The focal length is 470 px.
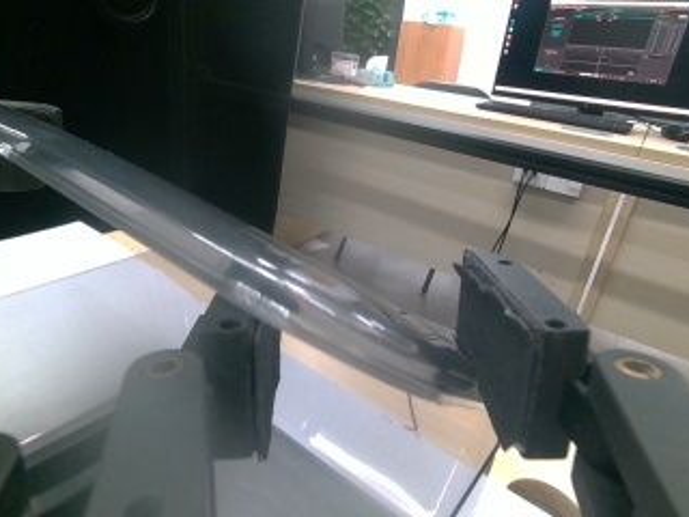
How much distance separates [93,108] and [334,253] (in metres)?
1.14

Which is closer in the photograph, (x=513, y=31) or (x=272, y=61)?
(x=272, y=61)

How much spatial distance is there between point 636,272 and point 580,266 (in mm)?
128

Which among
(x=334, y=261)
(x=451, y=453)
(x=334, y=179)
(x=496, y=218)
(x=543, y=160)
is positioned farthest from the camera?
(x=334, y=261)

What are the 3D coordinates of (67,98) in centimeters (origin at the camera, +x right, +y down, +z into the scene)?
(-76.4, -44.3, 125.7)

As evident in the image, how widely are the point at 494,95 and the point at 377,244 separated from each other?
64.3 centimetres

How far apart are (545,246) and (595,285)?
0.16 meters

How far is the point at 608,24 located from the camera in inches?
53.40

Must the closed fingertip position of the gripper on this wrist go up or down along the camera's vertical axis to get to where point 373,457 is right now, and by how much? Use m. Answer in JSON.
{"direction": "down", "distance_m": 0.117}

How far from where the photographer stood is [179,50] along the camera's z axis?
4.377 ft

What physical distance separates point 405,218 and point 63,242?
115.1 centimetres

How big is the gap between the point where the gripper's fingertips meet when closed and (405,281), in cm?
185.3

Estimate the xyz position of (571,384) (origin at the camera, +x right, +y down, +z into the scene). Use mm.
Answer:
(35, 19, 72)

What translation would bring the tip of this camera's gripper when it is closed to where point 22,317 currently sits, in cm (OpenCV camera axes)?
(-17.4, 2.5, 12.6)

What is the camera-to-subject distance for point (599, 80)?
4.635ft

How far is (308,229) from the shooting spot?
7.140 ft

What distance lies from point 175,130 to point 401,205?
30.04 inches

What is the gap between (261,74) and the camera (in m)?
1.27

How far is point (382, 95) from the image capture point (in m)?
1.48

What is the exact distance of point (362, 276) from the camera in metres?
1.95

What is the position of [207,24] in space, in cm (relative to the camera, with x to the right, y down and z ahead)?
(-39.0, -66.6, 131.2)

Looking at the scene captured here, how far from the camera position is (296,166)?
1.73 metres

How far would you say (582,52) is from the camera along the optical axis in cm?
141.6

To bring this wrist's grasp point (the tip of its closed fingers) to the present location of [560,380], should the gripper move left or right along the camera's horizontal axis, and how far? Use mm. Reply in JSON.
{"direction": "right", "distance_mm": 28}

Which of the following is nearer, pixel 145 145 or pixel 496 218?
pixel 496 218

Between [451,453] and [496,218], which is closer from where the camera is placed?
[451,453]

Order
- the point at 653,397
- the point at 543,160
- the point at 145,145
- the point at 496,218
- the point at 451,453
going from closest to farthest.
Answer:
the point at 653,397 → the point at 451,453 → the point at 543,160 → the point at 496,218 → the point at 145,145
